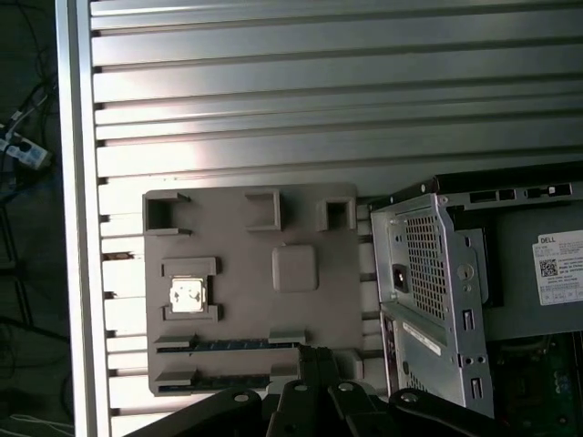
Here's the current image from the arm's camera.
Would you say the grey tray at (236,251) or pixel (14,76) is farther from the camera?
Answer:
Pixel (14,76).
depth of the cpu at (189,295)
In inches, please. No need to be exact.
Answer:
14 in.
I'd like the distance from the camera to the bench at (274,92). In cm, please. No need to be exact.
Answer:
38 cm.
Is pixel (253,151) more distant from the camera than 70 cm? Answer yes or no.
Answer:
No.
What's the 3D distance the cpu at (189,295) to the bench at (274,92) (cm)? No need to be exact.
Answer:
23 cm.
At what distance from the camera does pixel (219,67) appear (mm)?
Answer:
382 mm.
